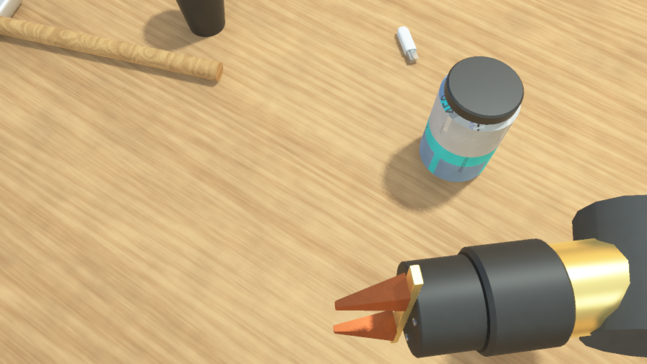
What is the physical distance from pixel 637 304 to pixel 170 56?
22.36 inches

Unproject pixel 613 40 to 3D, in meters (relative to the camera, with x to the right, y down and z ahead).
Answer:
(0.405, -0.197, 0.703)

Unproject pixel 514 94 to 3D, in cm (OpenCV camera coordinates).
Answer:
(18.6, -8.6, 49.1)

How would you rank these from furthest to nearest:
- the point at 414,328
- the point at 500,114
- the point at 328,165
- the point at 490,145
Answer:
1. the point at 328,165
2. the point at 490,145
3. the point at 500,114
4. the point at 414,328

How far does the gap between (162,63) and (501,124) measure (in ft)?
1.394

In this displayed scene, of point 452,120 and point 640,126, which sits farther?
point 640,126

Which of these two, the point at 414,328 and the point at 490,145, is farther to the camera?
the point at 490,145

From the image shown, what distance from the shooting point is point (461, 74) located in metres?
0.501

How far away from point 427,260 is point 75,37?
0.563m

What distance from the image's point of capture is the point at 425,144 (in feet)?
1.906

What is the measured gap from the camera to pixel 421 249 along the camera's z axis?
0.562 meters

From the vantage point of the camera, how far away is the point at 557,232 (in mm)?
573

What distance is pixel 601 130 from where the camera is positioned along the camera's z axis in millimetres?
636

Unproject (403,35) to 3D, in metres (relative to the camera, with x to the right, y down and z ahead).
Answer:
(0.109, -0.200, 0.685)

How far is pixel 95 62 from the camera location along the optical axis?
2.212ft

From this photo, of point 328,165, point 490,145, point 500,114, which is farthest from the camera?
point 328,165

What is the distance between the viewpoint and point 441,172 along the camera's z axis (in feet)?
1.915

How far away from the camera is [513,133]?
632 millimetres

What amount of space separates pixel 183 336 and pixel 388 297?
0.291 meters

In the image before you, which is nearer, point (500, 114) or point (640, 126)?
point (500, 114)

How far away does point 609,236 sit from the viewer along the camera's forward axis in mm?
345

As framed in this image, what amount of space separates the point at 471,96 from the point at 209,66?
33.5 centimetres

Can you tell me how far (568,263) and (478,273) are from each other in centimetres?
6.0
